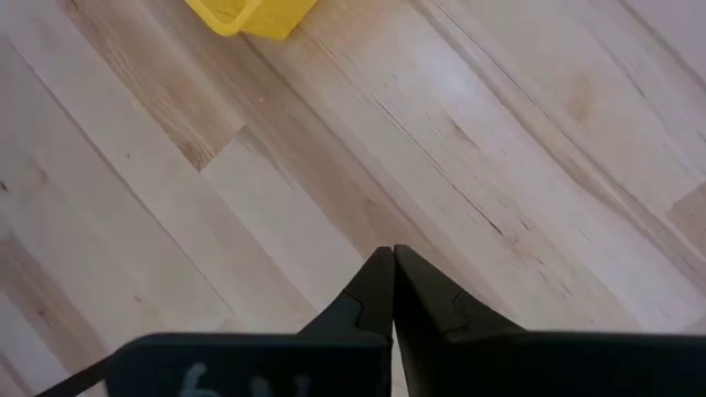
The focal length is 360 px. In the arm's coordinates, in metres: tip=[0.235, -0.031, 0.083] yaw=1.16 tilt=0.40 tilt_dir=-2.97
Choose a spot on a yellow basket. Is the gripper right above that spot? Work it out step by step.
Yellow basket: at (268, 18)
Where the gripper would land: (415, 230)
Error right in the picture: about -0.064 m
Error up in the picture: about 0.103 m
Picture right, in the arm's axes = (cos(yaw), sin(yaw)) = (cos(1.16), sin(1.16)) = (0.399, 0.917)
Picture up, in the arm's axes = (-sin(yaw), cos(yaw)) = (-0.917, 0.399)
Move = error right * picture right + error up * picture up = -0.064 * (0.399, 0.917) + 0.103 * (-0.917, 0.399) = (-0.120, -0.018) m
New position = tip + move = (0.235, -0.031) + (-0.120, -0.018) = (0.115, -0.049) m
Length of the move = sqrt((-0.120)^2 + (-0.018)^2) = 0.121 m
Lined up (within 0.02 m)? 0.121 >= 0.02, so no
